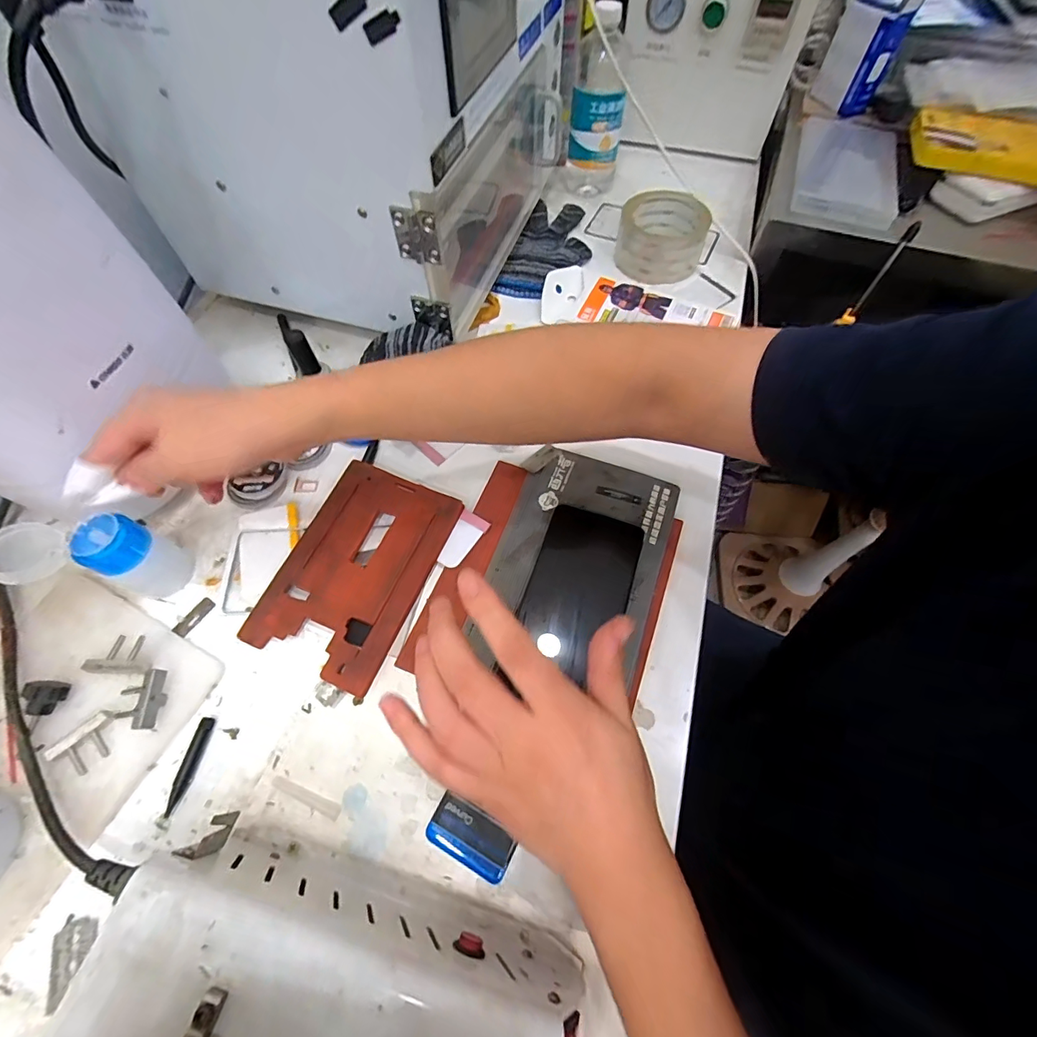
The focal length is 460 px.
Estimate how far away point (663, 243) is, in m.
0.519
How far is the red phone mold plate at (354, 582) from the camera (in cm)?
37.2
